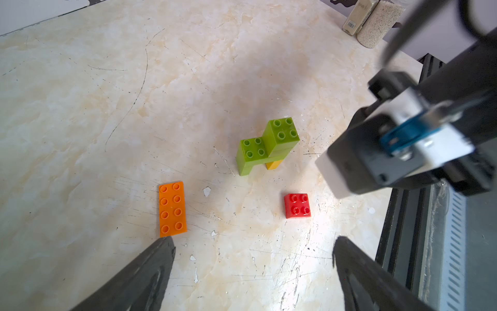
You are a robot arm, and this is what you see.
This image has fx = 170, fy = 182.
In this image, how far are the gripper's fingertips from the orange plate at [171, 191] (millimeters)? -> roughly 182 mm
